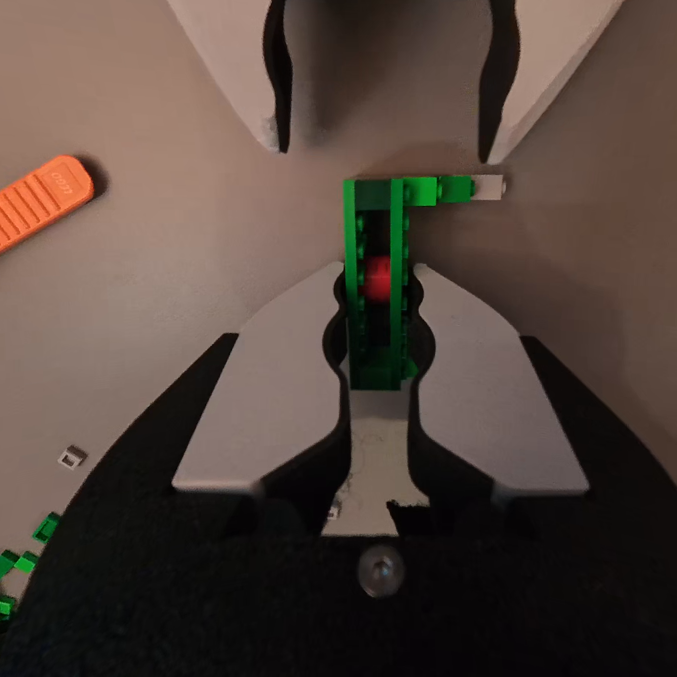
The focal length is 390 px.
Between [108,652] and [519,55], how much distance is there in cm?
11.3

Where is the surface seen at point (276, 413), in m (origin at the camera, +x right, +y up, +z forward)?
(-0.011, -0.013, 0.079)

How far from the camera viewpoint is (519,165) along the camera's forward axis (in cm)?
12.3

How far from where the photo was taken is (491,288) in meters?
0.14

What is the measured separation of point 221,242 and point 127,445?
89mm

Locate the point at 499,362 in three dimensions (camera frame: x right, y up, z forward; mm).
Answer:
(36, -4, 85)

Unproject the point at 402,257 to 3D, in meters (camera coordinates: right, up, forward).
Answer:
(0.019, 0.025, 0.113)

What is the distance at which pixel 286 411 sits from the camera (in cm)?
7.9

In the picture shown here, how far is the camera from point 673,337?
0.465 feet

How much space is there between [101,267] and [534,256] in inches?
6.31

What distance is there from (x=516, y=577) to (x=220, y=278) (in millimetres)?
132

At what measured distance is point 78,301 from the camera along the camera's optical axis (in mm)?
161

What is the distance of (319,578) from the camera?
5.3 cm

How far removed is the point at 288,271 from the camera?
14.7 cm

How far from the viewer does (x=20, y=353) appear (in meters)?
0.17

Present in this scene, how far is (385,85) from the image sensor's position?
0.385 ft
